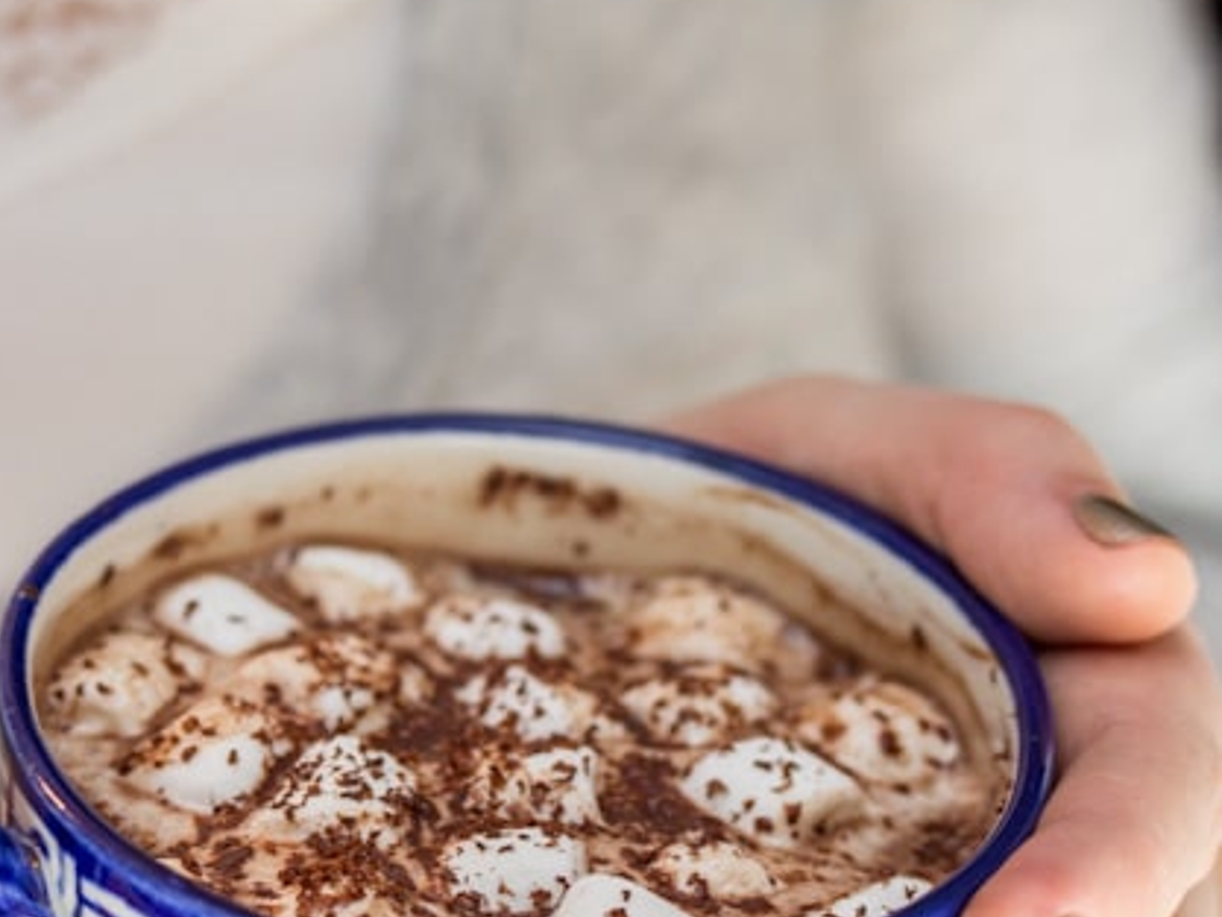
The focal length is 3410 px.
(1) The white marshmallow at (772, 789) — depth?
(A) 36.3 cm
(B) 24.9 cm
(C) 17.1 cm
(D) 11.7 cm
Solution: A
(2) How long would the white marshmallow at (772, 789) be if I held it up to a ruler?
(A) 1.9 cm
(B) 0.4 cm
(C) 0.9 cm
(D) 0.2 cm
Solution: A
